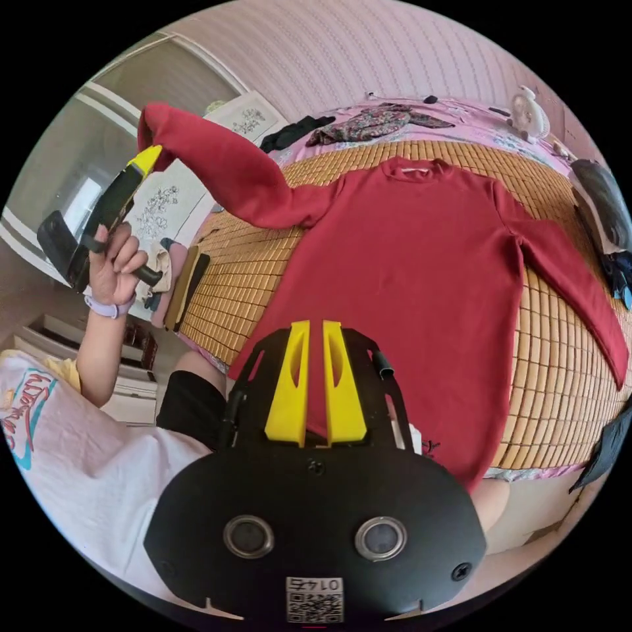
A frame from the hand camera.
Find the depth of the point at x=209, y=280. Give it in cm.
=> 63.9 cm from the camera.
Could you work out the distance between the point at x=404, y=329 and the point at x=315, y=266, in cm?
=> roughly 23.3 cm
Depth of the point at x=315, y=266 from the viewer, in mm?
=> Estimated at 399 mm.
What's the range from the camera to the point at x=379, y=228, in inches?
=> Maybe 14.2 in.
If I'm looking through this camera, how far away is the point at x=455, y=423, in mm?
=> Approximately 195 mm.
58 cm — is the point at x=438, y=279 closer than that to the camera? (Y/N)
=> Y
